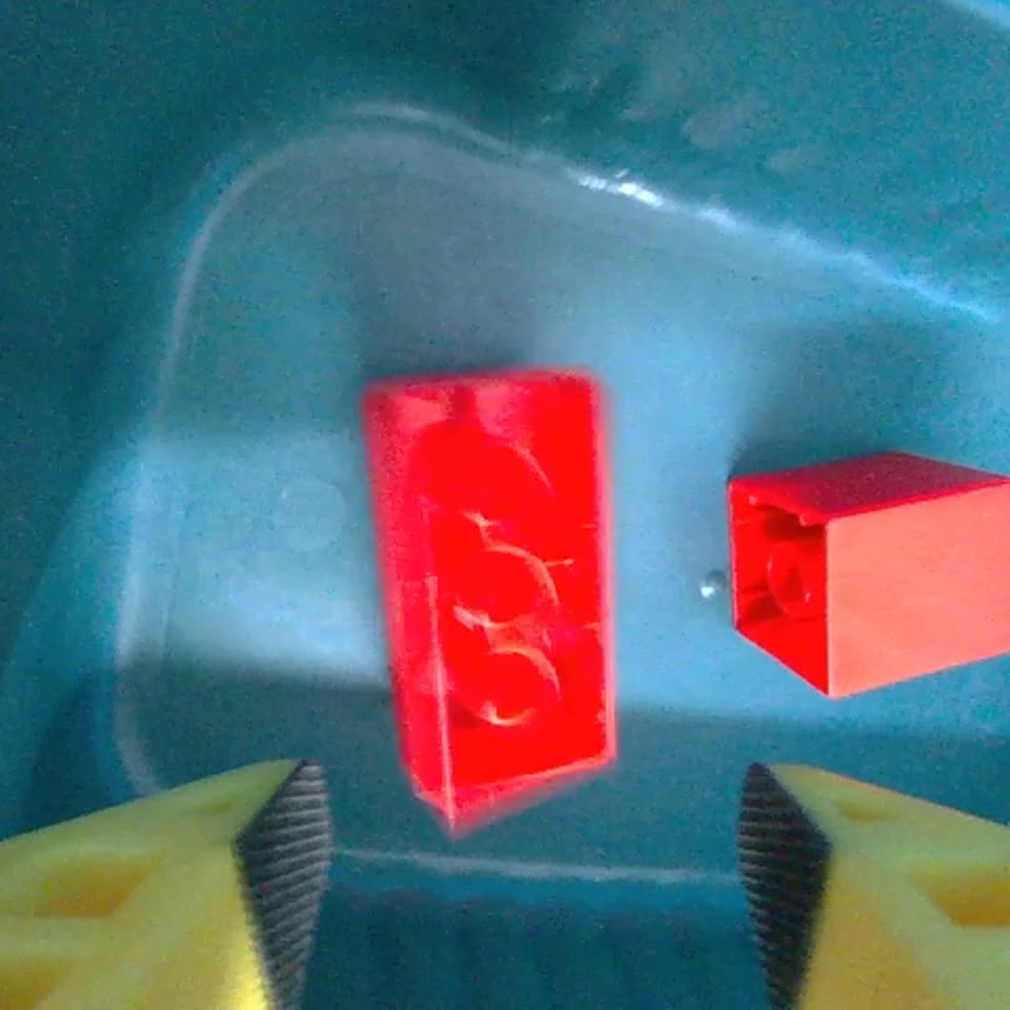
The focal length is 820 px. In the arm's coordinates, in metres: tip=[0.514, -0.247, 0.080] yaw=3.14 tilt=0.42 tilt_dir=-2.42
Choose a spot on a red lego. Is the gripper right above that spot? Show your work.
Red lego: at (874, 562)
Spot straight below the gripper: (469, 696)
Gap right in the picture ≈ 0.066 m
Gap up in the picture ≈ 0.015 m
Picture right, in the arm's axes = (cos(yaw), sin(yaw)) = (cos(3.14), sin(3.14)) = (-1.000, 0.002)
Picture up, in the arm's axes = (-sin(yaw), cos(yaw)) = (-0.002, -1.000)
Move = gap right × picture right + gap up × picture up = 0.066 × (-1.000, 0.002) + 0.015 × (-0.002, -1.000) = (-0.066, -0.015) m
Goal = tip + move = (0.514, -0.247) + (-0.066, -0.015) = (0.448, -0.262) m
Length of the move = √((-0.066)² + (-0.015)²) = 0.068 m
Lined up (within 0.02 m)? 0.068 ≥ 0.02, so no
